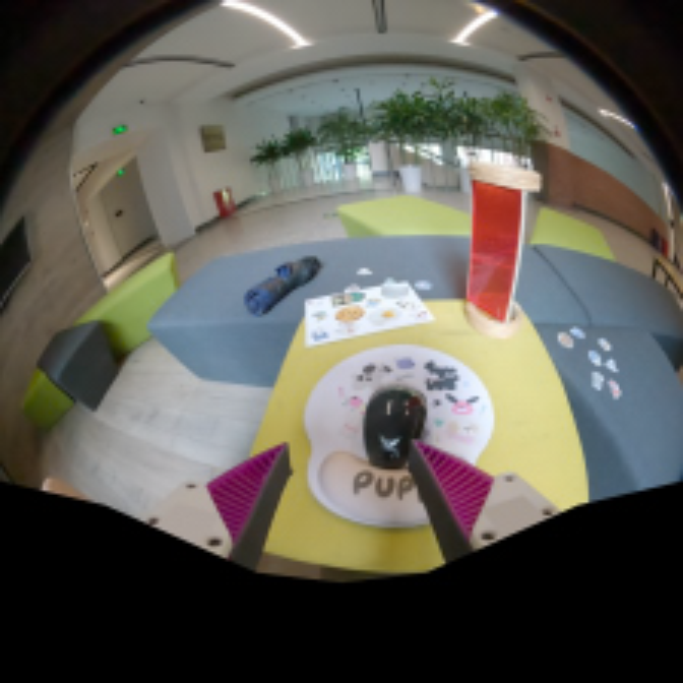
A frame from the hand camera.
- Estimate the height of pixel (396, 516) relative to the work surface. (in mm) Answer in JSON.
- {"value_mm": 19}
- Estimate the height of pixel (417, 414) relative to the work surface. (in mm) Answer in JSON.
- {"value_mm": 37}
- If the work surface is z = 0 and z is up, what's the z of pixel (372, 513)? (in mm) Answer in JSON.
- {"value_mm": 18}
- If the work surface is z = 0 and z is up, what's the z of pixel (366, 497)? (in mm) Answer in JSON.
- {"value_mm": 20}
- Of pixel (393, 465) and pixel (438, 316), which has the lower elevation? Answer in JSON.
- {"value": "pixel (438, 316)"}
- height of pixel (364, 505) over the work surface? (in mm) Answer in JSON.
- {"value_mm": 18}
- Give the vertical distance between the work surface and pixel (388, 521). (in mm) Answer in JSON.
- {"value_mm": 17}
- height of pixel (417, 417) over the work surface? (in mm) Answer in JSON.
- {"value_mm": 37}
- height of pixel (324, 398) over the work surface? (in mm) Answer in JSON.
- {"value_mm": 0}
